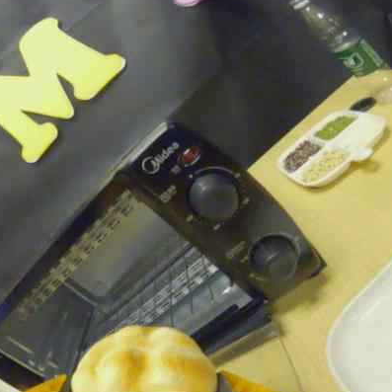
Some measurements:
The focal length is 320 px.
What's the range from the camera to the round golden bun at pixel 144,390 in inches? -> 4.0 inches
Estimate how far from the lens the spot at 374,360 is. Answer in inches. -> 6.8 inches
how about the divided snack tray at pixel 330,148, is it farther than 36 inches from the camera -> no
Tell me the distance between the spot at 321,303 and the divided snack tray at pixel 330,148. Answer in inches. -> 10.9 inches
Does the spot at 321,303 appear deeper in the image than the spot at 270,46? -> no
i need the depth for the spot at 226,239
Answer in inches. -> 10.1 inches
